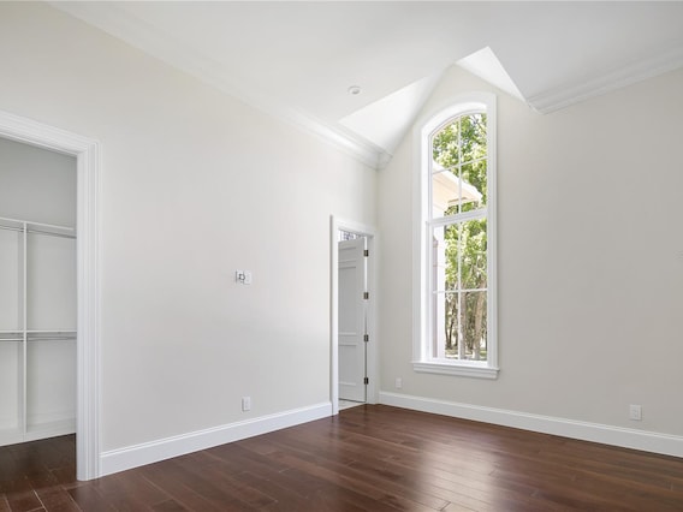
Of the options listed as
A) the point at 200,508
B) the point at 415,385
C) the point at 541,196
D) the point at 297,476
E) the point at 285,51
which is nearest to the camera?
the point at 200,508

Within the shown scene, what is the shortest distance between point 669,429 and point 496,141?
10.0 feet

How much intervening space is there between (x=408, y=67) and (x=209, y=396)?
3377mm

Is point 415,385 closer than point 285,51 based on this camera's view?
No

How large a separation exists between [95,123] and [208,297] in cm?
159

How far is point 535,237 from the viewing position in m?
4.44

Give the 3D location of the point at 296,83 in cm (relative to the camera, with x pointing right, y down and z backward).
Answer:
(-43, -163, -416)

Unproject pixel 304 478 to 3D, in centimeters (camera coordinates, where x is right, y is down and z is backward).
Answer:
(-25, 153, -302)

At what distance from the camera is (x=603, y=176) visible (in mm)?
4050

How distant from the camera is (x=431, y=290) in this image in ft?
17.6

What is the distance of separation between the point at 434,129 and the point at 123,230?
3.81m

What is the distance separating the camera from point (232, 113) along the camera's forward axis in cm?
410

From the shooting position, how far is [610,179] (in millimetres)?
4008

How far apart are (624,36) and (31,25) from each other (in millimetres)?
4345

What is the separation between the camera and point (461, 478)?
3.04m

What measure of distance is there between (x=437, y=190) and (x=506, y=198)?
98cm

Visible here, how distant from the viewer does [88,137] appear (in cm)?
311

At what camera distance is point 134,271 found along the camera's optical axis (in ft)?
10.9

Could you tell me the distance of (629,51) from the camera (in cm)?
369

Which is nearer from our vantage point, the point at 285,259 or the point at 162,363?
the point at 162,363

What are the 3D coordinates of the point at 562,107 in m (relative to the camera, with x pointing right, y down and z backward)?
(2.15, -1.45, -4.33)

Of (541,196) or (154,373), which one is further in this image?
(541,196)

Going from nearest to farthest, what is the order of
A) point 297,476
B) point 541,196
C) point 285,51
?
point 297,476 → point 285,51 → point 541,196
